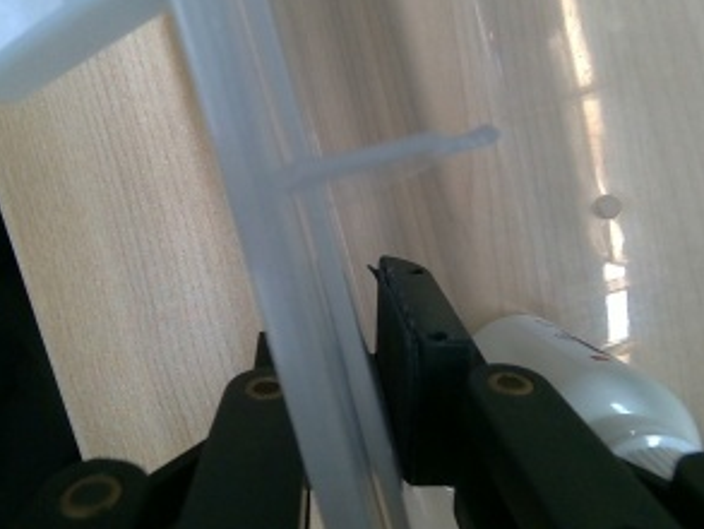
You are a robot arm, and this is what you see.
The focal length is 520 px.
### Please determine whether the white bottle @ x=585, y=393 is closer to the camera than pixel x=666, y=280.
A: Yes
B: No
A

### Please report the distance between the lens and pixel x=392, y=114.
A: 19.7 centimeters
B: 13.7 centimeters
B

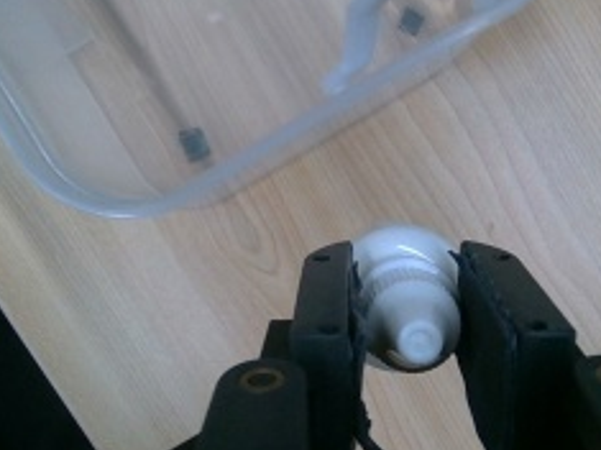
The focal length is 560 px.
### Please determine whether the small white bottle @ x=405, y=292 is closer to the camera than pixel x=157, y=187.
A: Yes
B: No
A

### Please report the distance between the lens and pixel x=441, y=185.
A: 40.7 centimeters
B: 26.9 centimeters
B

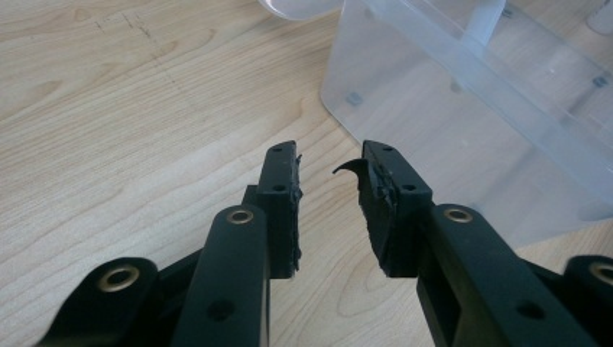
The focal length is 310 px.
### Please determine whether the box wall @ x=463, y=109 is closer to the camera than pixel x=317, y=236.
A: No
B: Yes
B

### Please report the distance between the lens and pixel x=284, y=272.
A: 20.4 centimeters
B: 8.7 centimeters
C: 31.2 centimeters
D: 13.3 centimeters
B

